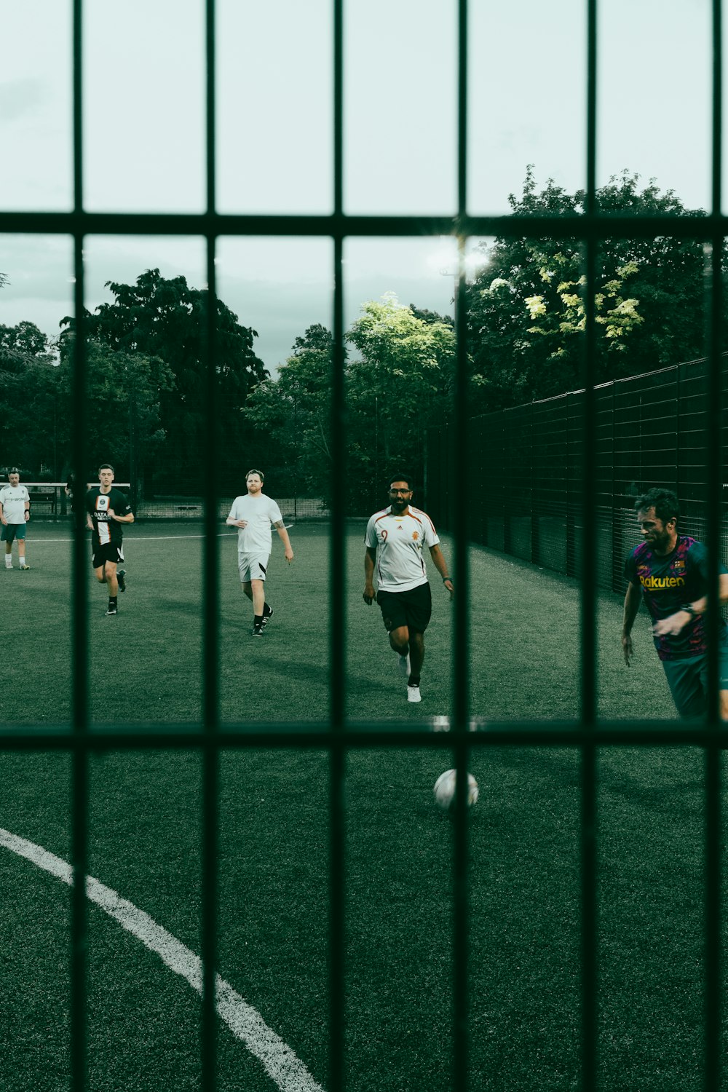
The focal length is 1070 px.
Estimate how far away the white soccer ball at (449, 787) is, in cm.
633.2
